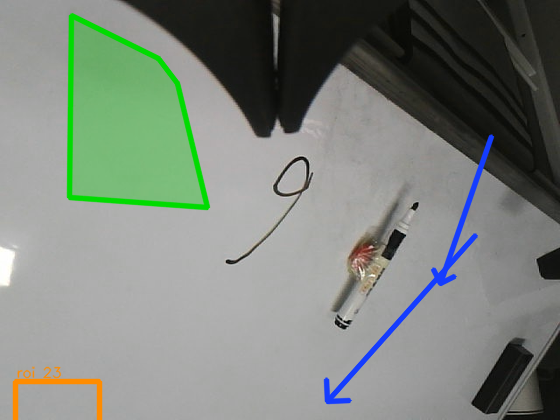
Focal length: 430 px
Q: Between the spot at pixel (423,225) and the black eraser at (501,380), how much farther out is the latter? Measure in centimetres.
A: Around 25.7cm.
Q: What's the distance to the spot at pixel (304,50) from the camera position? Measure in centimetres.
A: Around 7.4cm.
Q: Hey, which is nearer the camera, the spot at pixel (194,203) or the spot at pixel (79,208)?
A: The spot at pixel (79,208).
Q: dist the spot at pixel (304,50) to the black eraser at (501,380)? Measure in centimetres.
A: Around 79.3cm.
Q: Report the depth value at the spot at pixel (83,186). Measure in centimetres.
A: Around 25.2cm.
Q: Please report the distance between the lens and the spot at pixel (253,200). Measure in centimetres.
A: Around 32.2cm.
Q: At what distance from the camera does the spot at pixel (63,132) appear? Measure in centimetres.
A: Around 23.6cm.
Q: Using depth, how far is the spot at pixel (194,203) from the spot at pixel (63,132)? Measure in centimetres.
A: Around 9.2cm.
